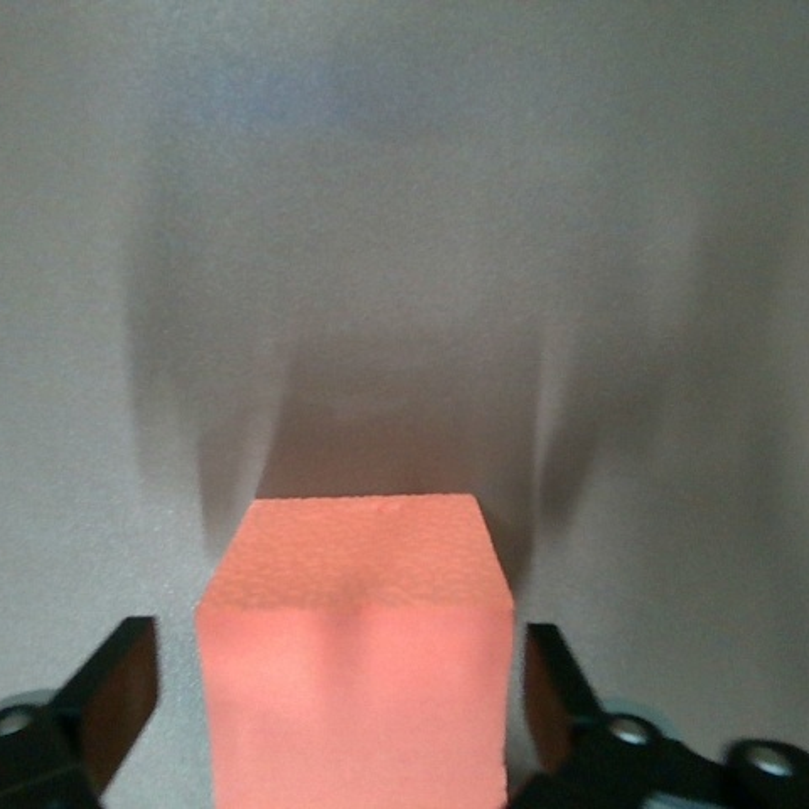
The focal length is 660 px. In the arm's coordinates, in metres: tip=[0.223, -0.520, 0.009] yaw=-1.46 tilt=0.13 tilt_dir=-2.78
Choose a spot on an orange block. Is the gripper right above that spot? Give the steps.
Orange block: pixel (353, 675)
Spot straight below the gripper: (341, 658)
Offset right in the picture ~ 0.005 m
Offset up in the picture ~ 0.023 m, after correcting for the viewing angle (in raw pixels, the point is below the landing spot)
Picture right, in the arm's axes = (cos(yaw), sin(yaw)) = (cos(-1.46), sin(-1.46)) = (0.111, -0.994)
Picture up, in the arm's axes = (-sin(yaw), cos(yaw)) = (0.994, 0.111)
Move = offset right * picture right + offset up * picture up = 0.005 * (0.111, -0.994) + 0.023 * (0.994, 0.111) = (0.023, -0.002) m
New position = tip + move = (0.223, -0.520) + (0.023, -0.002) = (0.246, -0.522) m
Distance to move = sqrt(0.023**2 + (-0.002)**2) = 0.023 m
Lined up (within 0.02 m)? 0.023 >= 0.02, so no
